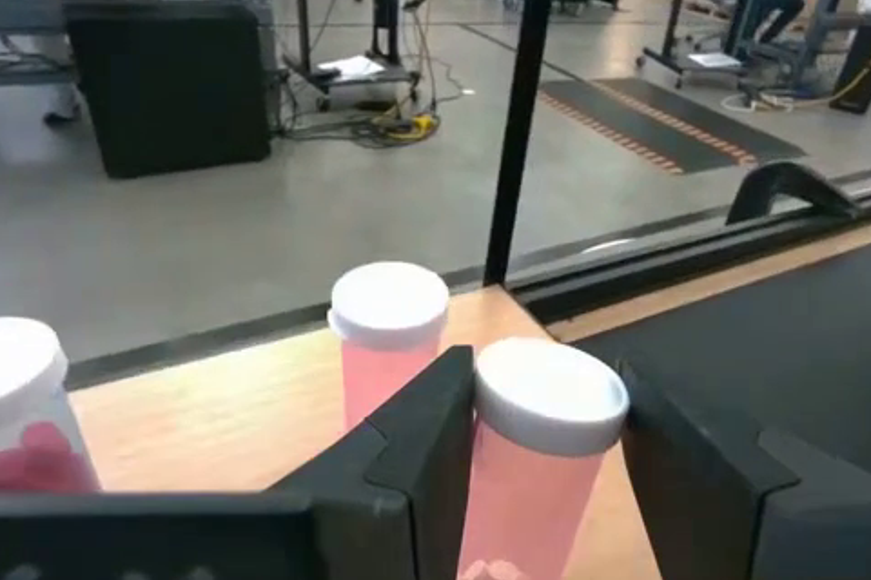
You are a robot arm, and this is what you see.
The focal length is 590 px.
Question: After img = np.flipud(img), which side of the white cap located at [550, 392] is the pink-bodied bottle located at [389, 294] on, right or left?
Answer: left

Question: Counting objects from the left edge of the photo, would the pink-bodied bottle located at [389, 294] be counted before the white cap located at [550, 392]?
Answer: yes

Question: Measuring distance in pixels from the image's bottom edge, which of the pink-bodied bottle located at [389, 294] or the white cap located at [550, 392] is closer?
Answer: the white cap

